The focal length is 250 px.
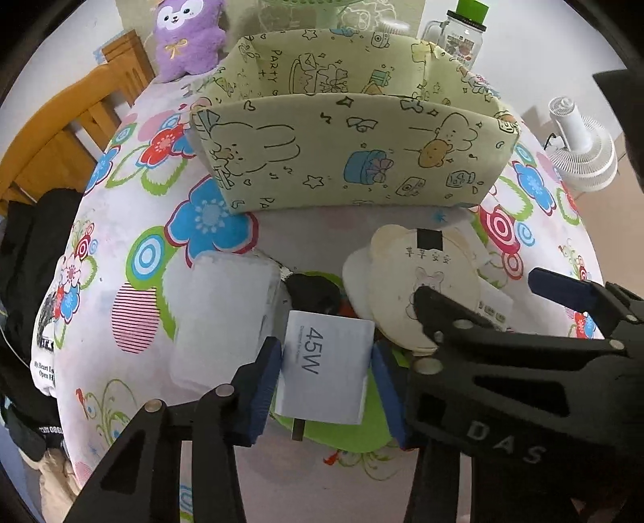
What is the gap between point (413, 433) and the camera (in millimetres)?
57

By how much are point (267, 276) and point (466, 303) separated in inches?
4.73

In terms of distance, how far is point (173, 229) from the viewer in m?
0.18

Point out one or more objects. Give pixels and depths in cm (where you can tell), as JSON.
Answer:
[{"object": "purple plush", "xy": [189, 36]}, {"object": "white charger", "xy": [325, 370], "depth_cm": 10.6}, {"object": "frosted plastic case", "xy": [229, 318], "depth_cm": 12.9}, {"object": "green disc", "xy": [342, 434], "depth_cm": 13.2}, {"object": "box", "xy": [354, 152], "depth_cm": 12.5}]

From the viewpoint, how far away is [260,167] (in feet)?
0.43

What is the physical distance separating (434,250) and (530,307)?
13.1 cm

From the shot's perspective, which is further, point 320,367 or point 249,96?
point 249,96

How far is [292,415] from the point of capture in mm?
100

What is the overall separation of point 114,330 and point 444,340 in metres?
0.23

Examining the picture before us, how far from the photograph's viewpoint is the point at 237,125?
10.0cm

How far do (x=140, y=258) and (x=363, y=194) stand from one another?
0.19 meters

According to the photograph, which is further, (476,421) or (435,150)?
(435,150)

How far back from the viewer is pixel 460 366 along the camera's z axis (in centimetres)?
6.0

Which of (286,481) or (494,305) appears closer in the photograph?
(286,481)

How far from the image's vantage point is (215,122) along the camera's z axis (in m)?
0.10

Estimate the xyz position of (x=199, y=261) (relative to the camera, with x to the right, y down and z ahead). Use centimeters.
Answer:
(-7.7, -1.2, 13.8)

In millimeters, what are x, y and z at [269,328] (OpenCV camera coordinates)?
(-30, 26, 131)

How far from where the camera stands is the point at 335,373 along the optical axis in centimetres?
10.6
